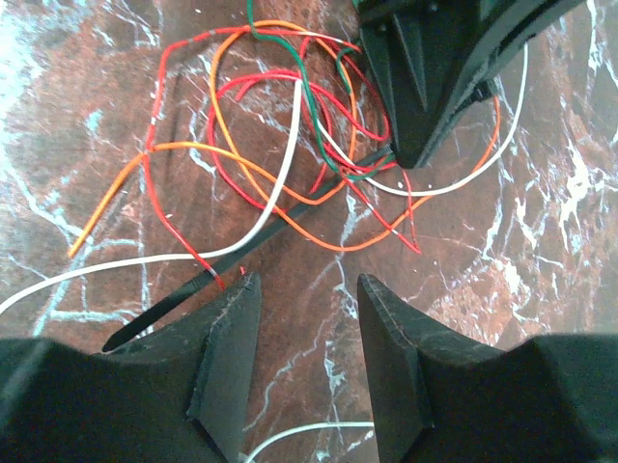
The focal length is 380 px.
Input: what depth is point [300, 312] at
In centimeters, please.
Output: 19.1
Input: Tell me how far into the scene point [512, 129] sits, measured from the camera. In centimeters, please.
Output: 28.3
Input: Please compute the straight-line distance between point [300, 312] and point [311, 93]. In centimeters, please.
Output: 11.3
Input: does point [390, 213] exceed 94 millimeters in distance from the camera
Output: Yes.
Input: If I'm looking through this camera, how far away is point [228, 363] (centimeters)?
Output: 9.6
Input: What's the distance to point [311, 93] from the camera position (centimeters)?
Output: 19.6
